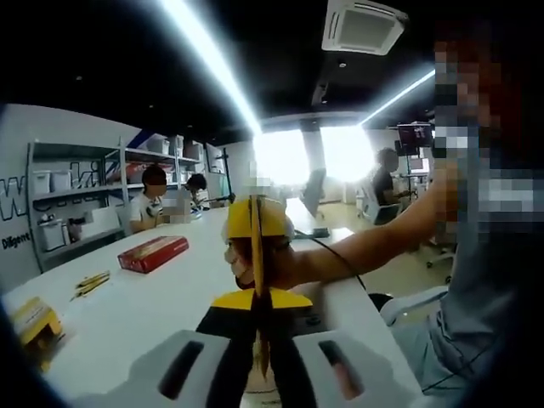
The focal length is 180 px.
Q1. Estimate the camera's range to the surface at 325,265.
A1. Measured from the camera, the surface at 325,265 is 30.3 centimetres away.

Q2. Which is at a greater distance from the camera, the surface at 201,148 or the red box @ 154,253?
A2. Of the pair the surface at 201,148 and the red box @ 154,253, the one farther out is the surface at 201,148.

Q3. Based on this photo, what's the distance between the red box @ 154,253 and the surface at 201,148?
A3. Going straight from the red box @ 154,253 to the surface at 201,148 covers 472.0 centimetres.

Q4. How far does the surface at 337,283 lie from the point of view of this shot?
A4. In this image, the depth of the surface at 337,283 is roughly 30.2 centimetres.

